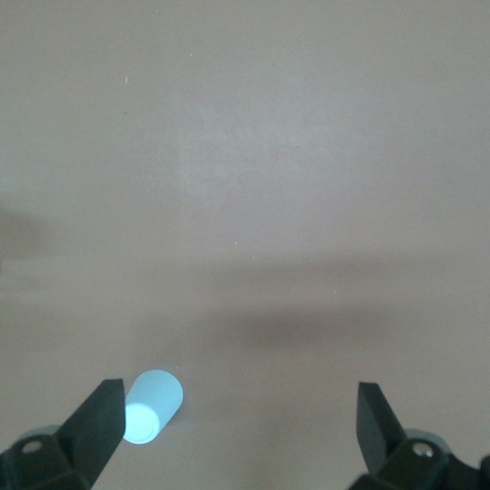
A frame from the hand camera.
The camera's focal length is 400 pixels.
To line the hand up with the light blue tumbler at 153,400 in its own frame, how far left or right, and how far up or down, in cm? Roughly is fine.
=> Move the gripper 14 centimetres to the left and 18 centimetres down.
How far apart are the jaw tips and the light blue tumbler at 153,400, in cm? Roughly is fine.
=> It's 40 centimetres.
